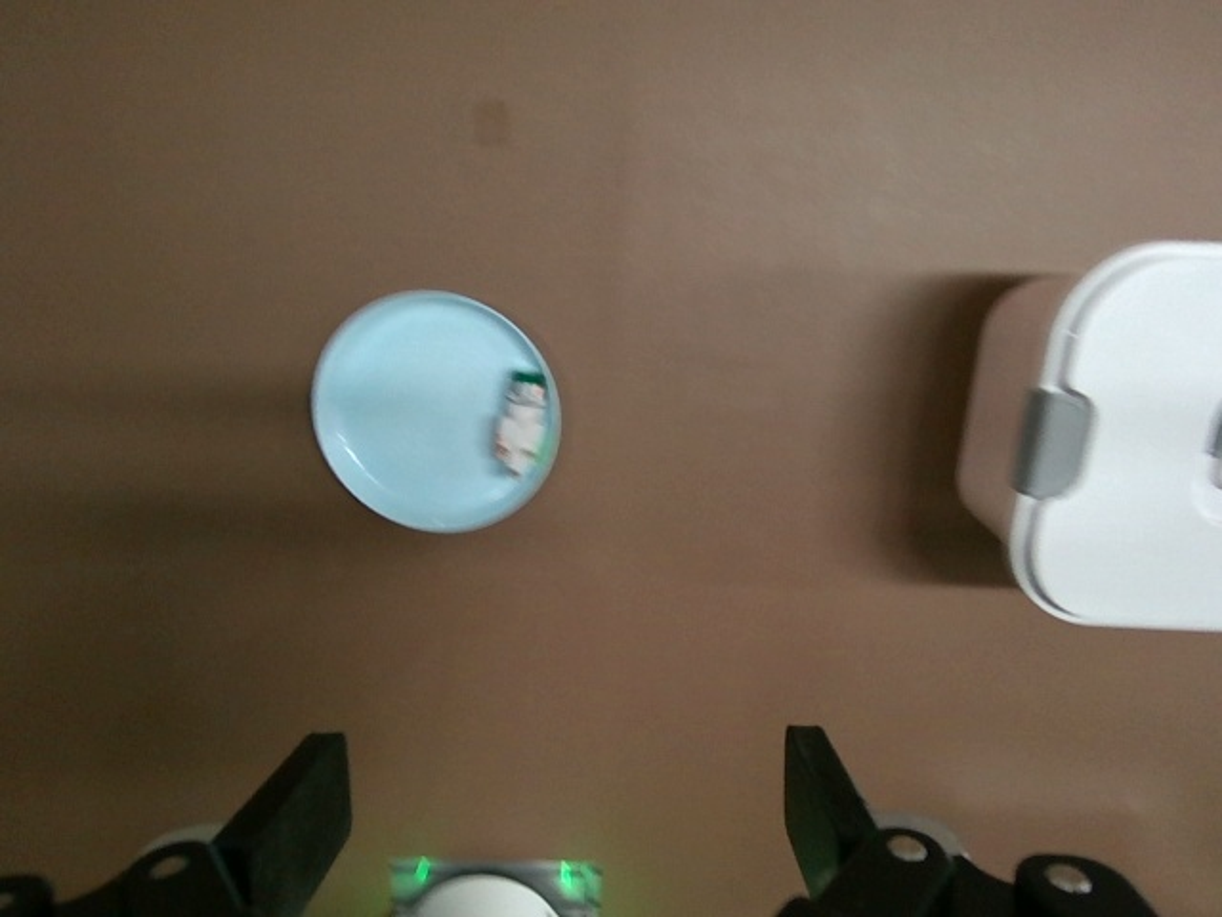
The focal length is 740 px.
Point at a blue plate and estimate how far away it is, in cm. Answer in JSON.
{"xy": [413, 373], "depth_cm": 57.2}
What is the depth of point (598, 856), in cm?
69.3
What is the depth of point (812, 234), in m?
0.554
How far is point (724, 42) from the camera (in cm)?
51.9
